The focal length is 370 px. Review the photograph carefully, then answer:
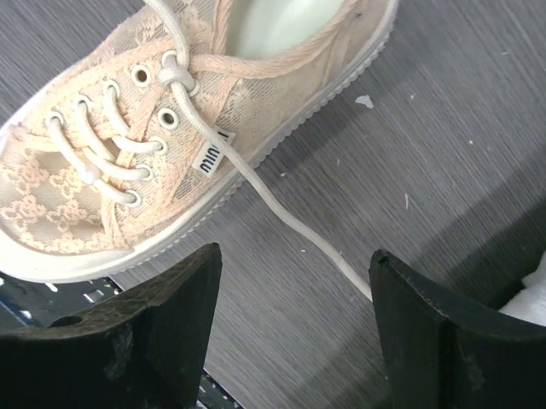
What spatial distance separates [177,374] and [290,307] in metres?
0.14

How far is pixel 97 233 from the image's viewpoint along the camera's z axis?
186 mm

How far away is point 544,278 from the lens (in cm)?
16.8

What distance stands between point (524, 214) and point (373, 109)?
0.12 metres

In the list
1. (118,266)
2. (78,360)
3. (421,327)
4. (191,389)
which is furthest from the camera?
(118,266)

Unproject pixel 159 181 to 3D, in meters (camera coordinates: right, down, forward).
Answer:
(-0.051, -0.010, 0.171)

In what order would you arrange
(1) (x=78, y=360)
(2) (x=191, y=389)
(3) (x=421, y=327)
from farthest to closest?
(2) (x=191, y=389)
(3) (x=421, y=327)
(1) (x=78, y=360)

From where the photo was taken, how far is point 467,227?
0.22 m

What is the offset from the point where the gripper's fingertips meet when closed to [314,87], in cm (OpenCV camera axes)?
(0.9, -6.9, 0.4)

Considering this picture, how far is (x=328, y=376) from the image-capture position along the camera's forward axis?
251 mm

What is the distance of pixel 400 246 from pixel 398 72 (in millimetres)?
104

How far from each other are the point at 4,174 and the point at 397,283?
180 millimetres

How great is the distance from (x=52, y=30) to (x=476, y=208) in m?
0.26

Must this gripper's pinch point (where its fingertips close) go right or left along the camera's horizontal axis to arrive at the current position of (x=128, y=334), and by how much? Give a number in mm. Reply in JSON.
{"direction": "left", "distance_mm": 36}

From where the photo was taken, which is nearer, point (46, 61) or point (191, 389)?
point (191, 389)

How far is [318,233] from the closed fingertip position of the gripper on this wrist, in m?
0.08

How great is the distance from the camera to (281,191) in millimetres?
222

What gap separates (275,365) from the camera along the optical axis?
9.90 inches

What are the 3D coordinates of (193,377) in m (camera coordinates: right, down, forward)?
(-0.024, 0.053, 0.115)

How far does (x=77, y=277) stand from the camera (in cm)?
19.6

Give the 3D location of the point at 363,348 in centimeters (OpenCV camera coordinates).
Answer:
(6.2, 9.8, 24.5)

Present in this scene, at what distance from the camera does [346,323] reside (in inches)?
9.48

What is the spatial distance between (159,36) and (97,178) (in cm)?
6.8

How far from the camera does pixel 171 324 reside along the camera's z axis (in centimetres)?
9.6

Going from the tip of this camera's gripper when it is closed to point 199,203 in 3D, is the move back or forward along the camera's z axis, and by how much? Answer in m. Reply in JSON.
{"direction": "forward", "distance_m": 0.033}

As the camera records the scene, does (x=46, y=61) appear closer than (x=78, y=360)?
No

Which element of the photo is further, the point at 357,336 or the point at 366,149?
the point at 357,336
